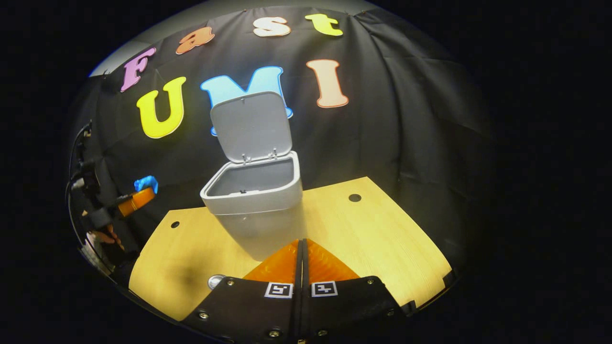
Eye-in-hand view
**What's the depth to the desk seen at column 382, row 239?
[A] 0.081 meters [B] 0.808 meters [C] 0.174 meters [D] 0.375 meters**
D

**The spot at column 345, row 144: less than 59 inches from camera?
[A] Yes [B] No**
A

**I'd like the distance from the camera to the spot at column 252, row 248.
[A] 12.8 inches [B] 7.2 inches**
A

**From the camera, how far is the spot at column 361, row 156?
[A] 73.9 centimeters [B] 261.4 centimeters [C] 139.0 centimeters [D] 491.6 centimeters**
A

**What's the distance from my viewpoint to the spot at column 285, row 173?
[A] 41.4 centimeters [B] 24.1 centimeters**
A

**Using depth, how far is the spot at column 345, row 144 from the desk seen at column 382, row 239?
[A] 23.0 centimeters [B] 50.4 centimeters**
B

